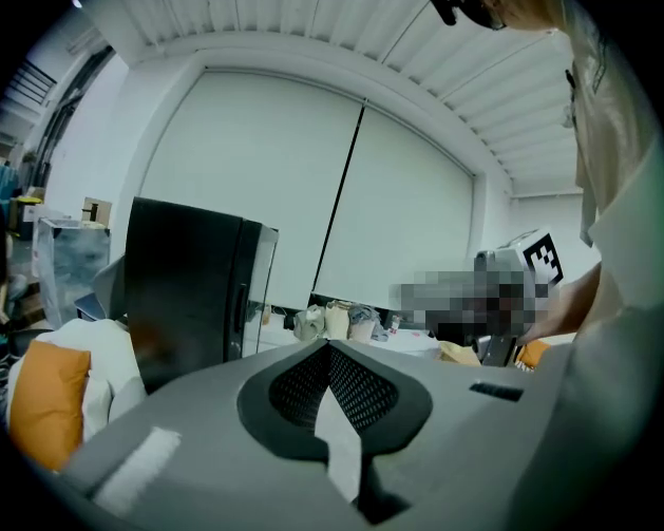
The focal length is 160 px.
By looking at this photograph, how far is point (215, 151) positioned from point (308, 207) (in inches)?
35.83

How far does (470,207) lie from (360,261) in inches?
68.83

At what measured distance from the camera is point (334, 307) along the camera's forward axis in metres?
1.254

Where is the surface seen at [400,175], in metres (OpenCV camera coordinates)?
(0.667, -0.867, 1.353)

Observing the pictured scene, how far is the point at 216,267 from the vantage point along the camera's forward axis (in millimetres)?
309

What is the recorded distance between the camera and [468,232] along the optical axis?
1677 mm

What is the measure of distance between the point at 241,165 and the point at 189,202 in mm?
503

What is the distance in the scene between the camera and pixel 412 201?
1.418 metres

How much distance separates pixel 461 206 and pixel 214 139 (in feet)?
8.792

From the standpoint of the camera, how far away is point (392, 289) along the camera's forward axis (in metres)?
1.493

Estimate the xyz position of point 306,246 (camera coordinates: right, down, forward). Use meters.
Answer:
(-0.199, -0.149, 1.230)

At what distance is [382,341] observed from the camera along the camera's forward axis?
130.7 cm

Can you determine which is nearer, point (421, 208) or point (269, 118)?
point (269, 118)

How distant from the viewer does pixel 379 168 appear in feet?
4.252

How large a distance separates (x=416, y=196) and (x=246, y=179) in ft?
5.094

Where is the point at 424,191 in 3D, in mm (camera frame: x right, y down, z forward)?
(973, -768, 1441)

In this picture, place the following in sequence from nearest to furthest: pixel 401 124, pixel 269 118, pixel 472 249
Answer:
pixel 269 118 < pixel 401 124 < pixel 472 249

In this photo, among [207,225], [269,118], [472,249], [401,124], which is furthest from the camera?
[472,249]

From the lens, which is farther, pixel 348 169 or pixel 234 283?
pixel 348 169

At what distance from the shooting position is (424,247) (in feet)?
4.991

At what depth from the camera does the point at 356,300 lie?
1432mm

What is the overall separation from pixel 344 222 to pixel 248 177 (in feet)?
2.772
